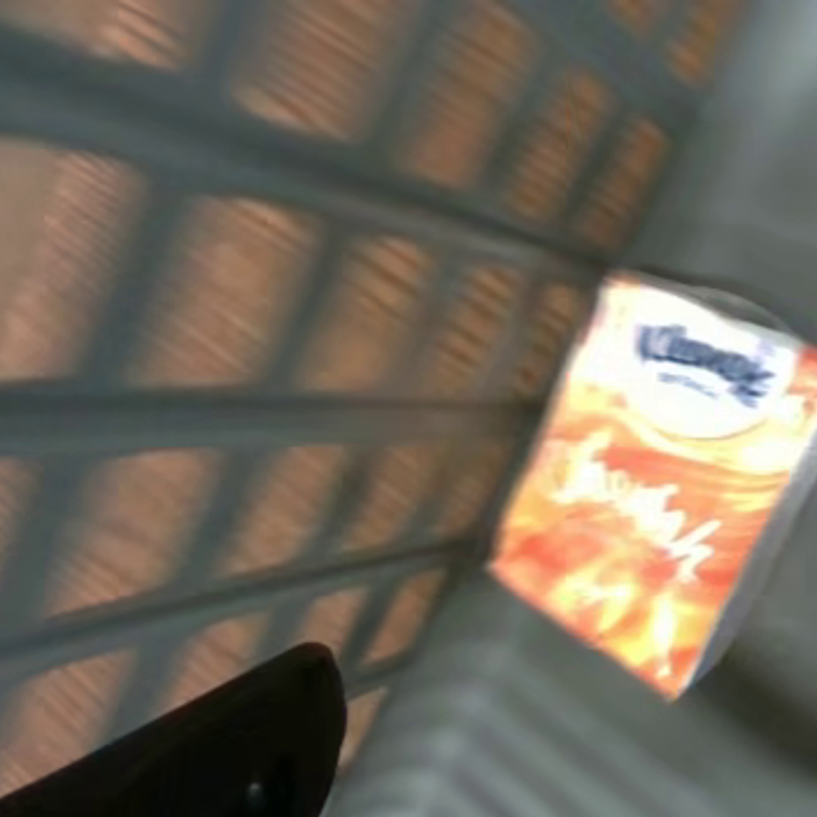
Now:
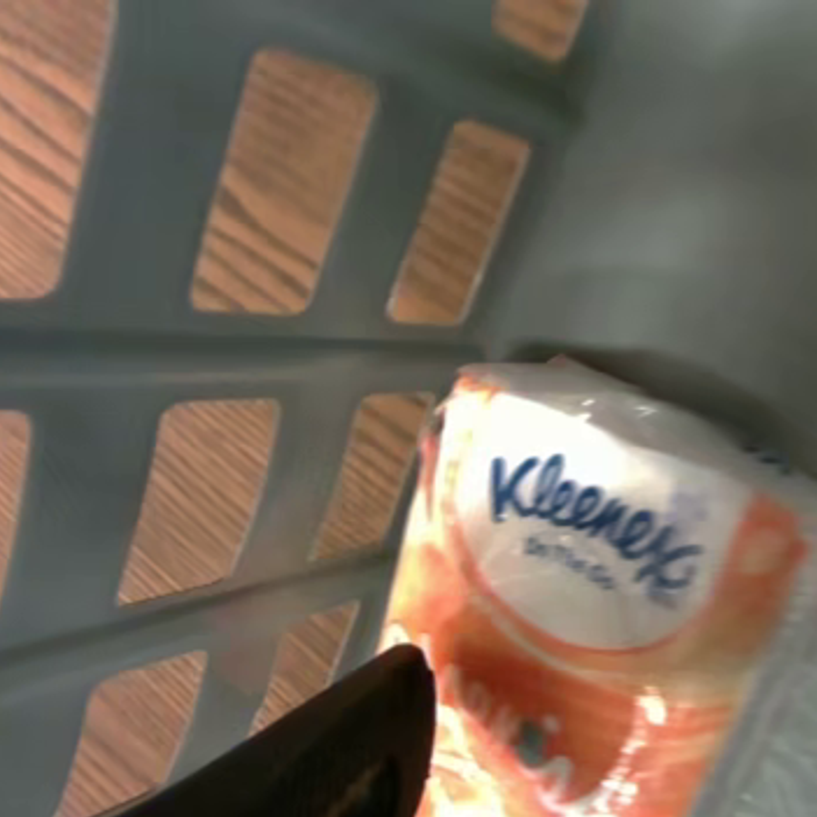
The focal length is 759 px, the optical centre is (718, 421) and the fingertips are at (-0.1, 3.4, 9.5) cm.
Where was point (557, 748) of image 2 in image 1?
[674, 504]
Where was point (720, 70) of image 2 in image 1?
[794, 110]
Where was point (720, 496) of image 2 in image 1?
[785, 344]
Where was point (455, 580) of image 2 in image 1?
[606, 401]
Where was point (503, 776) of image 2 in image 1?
[631, 530]
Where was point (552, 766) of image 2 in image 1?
[670, 517]
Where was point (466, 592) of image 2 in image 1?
[614, 408]
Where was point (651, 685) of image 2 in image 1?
[739, 458]
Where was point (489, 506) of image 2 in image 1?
[635, 354]
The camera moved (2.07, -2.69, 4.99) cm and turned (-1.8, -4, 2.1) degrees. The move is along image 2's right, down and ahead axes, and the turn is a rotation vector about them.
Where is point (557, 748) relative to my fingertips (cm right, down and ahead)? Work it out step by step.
Same point in image 1: (674, 504)
Lens distortion: small
With the camera's turn undone = (674, 504) rotated by (1.8, 4, -2.1) degrees = (730, 480)
Shift in y = 480 - 748 = -268 px
Pixels from centre = 480 - 421 = 59 px
Depth = (focal length * move down - pixels from centre * move ahead) / shift = (759 * (-2.69) - 59 * 4.99) / (-268) = (-2041.71 - 294.41) / (-268) = -2336.12 / (-268) = 8.7 cm
Right of the camera = (x - centre x) * depth / focal length = (557 - 718) * 8.7 / 759 = -1.8 cm
Down from the camera = (y - centre y) * depth / focal length = (748 - 421) * 8.7 / 759 = 3.7 cm
Offset = (right, down, depth) - fingertips = (-1.8, 3.7, 8.7) - (-0.1, 3.4, 9.5) = (-1.7, 0.3, -0.8) cm
Is that point where the fingertips would close? yes
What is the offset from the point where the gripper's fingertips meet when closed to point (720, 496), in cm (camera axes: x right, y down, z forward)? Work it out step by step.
Same point in image 1: (785, 344)
Lens distortion: small
With the camera's turn undone = (785, 344) rotated by (1.8, 4, -2.1) degrees = (836, 316)
Shift in y = 316 - 496 = -180 px
Pixels from centre = 316 - 421 = -105 px
Depth = (focal length * move down - pixels from centre * move ahead) / shift = (759 * (-2.69) - (-105) * 4.99) / (-180) = (-2041.71 - (-523.95)) / (-180) = -1517.76 / (-180) = 8.4 cm
Right of the camera = (x - centre x) * depth / focal length = (720 - 718) * 8.4 / 759 = 0.0 cm
Down from the camera = (y - centre y) * depth / focal length = (496 - 421) * 8.4 / 759 = 0.8 cm
Offset = (right, down, depth) - fingertips = (0.0, 0.8, 8.4) - (-0.1, 3.4, 9.5) = (0.1, -2.6, -1.1) cm
Is that point where the fingertips would close? no
